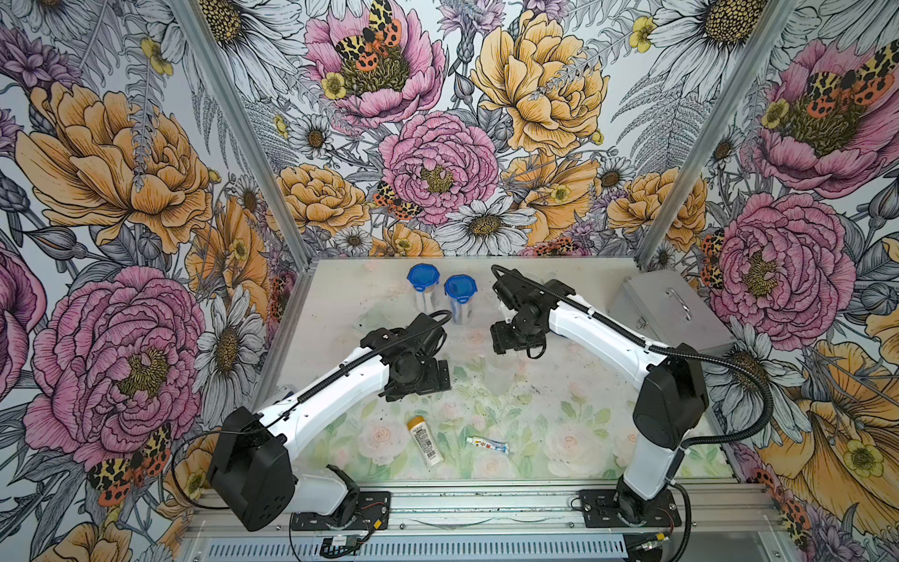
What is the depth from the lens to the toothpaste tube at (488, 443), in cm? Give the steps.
Actual span ≈ 10.4 cm
Opposite edges: (466, 437), (510, 449)
Span in pixels = √((510 − 466)² + (449 − 437)²) = 46 px
Focal length ≈ 360 px
Distance from the camera = focal length × actual span ÷ span in pixels = 360 × 10.4 ÷ 46 = 81.4 cm
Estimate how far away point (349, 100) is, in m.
0.87
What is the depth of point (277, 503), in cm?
44.0
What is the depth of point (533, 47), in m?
0.80
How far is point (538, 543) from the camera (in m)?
0.72
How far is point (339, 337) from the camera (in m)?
1.03
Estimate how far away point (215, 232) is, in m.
0.82
